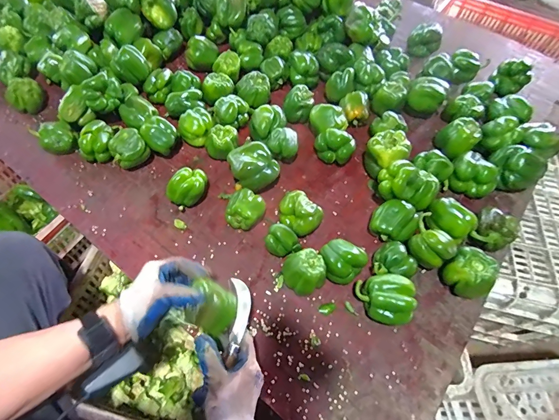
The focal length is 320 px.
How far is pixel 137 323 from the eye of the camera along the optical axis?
1.338 feet

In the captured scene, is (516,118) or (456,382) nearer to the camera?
(456,382)

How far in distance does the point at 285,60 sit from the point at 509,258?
664mm

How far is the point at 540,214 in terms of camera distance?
29.93 inches

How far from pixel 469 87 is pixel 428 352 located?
24.58 inches

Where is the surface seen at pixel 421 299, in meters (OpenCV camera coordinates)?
(0.253, 0.162, 0.610)

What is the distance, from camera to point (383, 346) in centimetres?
57.2

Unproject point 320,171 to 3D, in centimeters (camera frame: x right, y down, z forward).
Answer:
(8.9, -8.6, 73.1)

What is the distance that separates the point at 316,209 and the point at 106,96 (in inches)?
19.88

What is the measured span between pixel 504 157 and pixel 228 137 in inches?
22.91

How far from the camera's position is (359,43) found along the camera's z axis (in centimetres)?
84.7

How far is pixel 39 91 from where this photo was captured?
0.680 metres

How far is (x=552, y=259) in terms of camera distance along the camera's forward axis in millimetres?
708

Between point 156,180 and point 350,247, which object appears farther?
point 156,180

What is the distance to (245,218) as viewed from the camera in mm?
597

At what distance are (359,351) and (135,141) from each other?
22.72 inches

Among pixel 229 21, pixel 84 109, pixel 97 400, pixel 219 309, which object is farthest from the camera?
pixel 229 21

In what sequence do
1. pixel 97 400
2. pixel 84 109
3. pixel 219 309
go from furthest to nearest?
pixel 84 109 → pixel 97 400 → pixel 219 309

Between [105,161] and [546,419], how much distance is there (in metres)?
0.959

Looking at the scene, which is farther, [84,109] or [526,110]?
[526,110]

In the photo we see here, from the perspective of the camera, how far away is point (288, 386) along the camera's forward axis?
51.6 cm

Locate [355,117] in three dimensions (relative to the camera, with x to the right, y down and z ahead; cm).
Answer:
(17.0, -21.3, 76.0)

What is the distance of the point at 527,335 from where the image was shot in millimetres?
799
